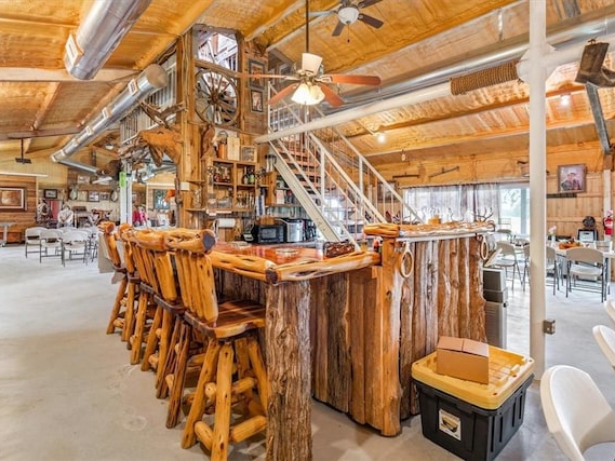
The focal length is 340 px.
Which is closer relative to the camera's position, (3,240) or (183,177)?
(183,177)

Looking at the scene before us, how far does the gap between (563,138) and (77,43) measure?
8885 millimetres

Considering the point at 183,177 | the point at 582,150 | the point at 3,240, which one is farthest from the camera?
the point at 3,240

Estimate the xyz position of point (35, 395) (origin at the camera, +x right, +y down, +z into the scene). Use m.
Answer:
(-2.09, 1.27, 2.64)

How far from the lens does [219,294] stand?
2883 mm

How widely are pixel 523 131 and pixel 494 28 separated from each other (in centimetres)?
271

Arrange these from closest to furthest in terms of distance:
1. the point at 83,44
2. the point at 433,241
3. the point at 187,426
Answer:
the point at 187,426, the point at 433,241, the point at 83,44

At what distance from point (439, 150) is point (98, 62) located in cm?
769

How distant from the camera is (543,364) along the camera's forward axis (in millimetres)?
2886

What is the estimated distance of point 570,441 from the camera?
89 cm

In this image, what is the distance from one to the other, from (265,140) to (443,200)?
5.50 meters

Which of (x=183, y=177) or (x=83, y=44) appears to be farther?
(x=183, y=177)

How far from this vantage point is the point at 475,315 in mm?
2854

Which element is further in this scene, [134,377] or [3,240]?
[3,240]

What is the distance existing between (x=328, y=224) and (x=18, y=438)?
14.4 ft

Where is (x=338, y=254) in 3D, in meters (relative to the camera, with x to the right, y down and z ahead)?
(0.20, 0.15, 2.16)

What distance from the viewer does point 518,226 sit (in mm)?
8638

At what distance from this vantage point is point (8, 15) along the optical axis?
3.55 meters

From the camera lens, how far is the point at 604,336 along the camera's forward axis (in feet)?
5.09

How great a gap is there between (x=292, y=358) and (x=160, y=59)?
6861 millimetres

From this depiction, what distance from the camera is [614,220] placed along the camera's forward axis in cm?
702

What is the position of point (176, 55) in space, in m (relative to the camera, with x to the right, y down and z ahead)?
(-2.33, -3.13, 6.11)

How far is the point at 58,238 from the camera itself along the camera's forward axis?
970 cm
